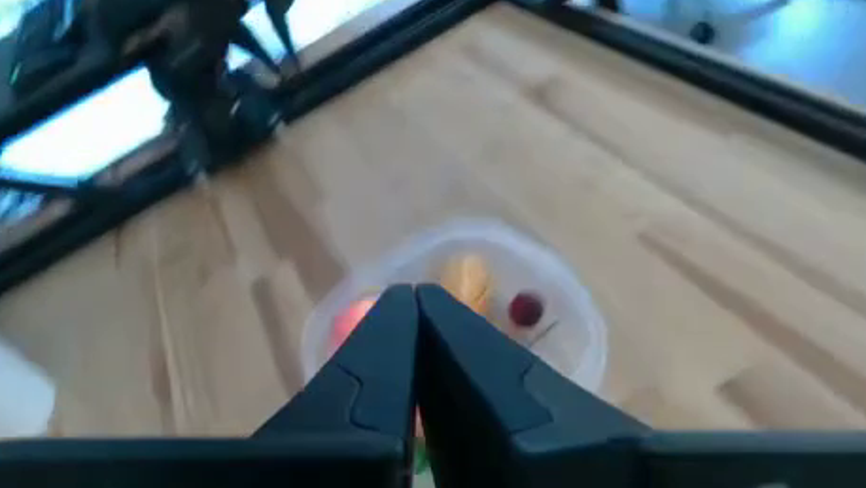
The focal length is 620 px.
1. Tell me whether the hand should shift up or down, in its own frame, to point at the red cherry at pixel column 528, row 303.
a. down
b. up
a
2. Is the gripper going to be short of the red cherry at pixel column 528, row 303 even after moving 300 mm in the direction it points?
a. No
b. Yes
a
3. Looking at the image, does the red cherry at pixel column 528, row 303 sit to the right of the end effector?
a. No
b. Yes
b
